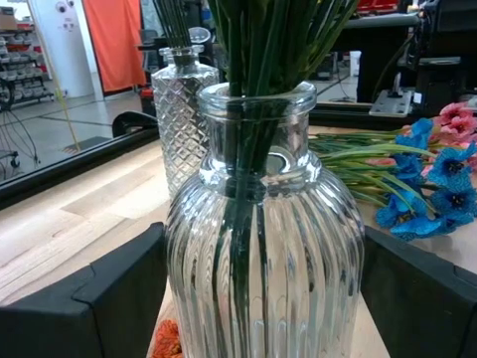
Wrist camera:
wrist frame vert delta from the gripper axis to the diamond-patterned vase at pixel (186, 76) (cm; positive means down): -5
range to the diamond-patterned vase at pixel (186, 76) (cm): 24
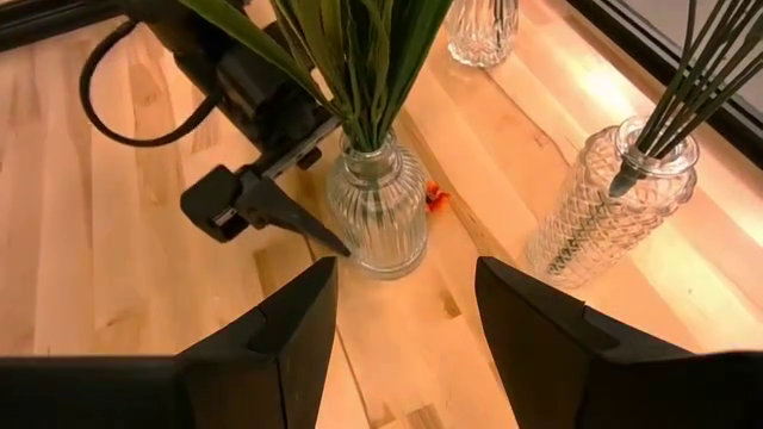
range to the slim vase at pixel (597, 225) (cm): 20
